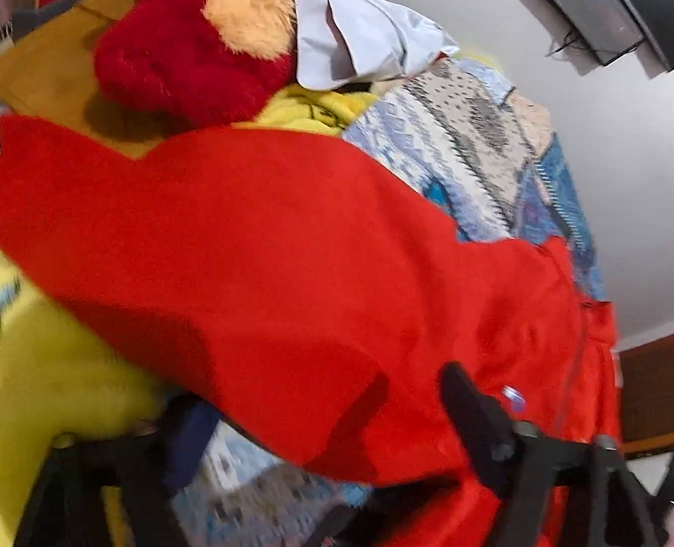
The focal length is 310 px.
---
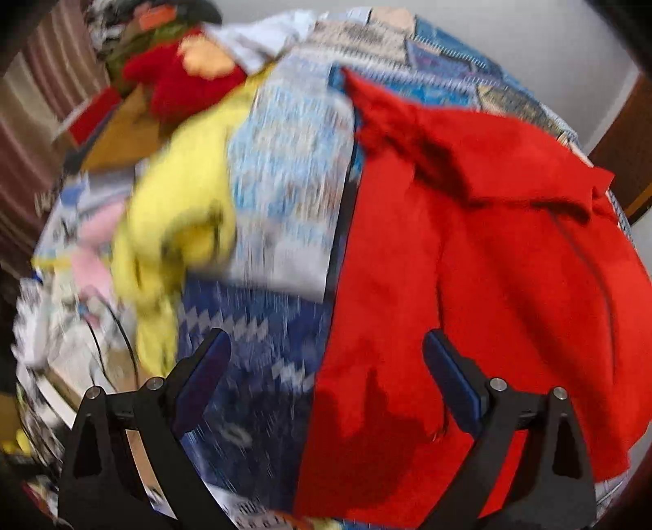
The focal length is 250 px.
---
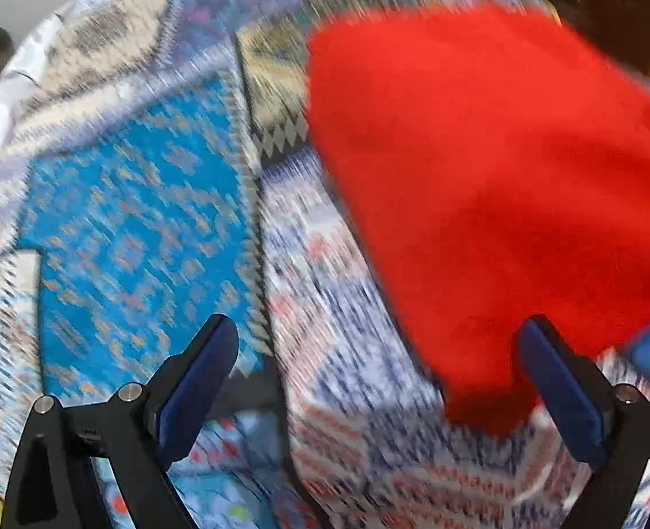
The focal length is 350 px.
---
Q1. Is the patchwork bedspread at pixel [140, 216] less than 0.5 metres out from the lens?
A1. Yep.

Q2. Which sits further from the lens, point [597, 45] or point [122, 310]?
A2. point [597, 45]

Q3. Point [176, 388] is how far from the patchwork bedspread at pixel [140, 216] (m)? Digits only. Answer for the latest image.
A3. 0.252

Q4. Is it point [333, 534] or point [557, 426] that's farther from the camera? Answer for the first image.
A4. point [557, 426]

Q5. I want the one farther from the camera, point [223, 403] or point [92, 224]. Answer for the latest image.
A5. point [92, 224]

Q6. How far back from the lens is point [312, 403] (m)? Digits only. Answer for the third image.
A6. 0.175

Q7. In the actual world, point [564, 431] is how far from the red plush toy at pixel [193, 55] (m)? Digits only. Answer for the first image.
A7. 0.529

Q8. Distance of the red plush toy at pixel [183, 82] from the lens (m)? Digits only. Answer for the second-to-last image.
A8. 0.268

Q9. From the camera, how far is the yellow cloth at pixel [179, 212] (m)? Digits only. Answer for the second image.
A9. 0.139

